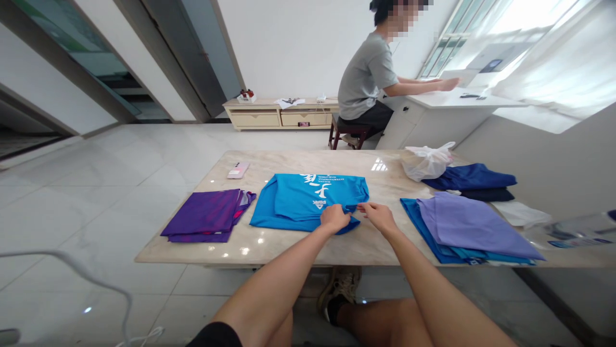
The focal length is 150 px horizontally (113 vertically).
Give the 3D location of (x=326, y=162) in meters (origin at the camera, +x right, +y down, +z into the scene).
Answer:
(0.108, -0.079, 0.780)

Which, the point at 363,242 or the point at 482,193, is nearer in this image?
the point at 363,242

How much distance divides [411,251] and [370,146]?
1266 mm

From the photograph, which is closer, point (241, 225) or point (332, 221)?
point (332, 221)

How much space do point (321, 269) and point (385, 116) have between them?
172.9 centimetres

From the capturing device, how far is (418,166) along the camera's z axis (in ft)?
2.038

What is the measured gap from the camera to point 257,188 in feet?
2.091

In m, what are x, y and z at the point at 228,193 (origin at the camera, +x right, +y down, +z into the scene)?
(-0.315, 0.103, 0.614)

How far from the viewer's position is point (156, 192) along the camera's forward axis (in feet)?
4.261

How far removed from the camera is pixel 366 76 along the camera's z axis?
0.930m

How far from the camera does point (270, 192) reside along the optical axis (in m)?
0.612

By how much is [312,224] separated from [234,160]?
1.958 feet

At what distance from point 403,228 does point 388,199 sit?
0.146 meters

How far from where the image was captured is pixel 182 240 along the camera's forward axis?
18.33 inches

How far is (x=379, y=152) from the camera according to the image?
0.913m

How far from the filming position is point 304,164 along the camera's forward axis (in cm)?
76.5

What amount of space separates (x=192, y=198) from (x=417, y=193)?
907 millimetres

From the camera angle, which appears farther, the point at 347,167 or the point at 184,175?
the point at 184,175

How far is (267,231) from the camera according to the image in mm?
488

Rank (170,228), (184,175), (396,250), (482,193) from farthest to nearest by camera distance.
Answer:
(184,175) > (482,193) > (170,228) > (396,250)

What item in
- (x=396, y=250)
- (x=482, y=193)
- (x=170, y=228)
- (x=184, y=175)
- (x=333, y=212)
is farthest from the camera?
(x=184, y=175)

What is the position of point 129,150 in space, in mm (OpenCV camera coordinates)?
(-2007, -361, 1705)

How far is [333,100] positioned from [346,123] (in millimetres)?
768
